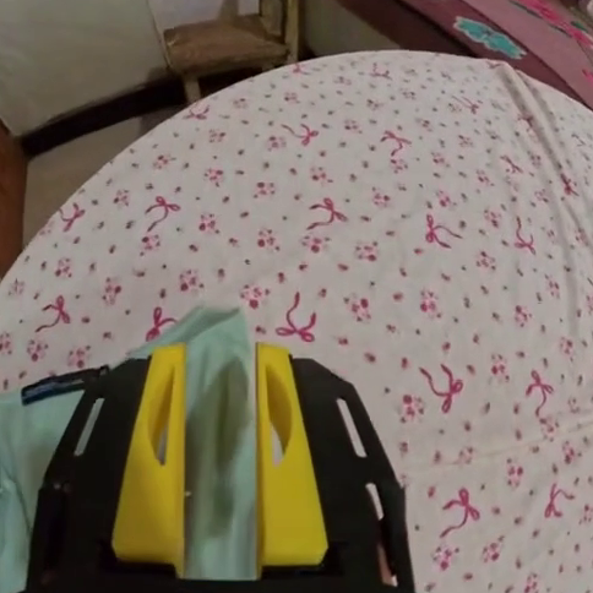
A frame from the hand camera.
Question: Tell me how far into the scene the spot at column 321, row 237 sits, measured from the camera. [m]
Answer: ~0.233 m

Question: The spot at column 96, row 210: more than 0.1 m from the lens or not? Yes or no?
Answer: yes

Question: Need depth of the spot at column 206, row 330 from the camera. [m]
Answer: ~0.192 m

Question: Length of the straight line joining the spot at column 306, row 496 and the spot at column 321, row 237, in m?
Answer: ~0.186 m

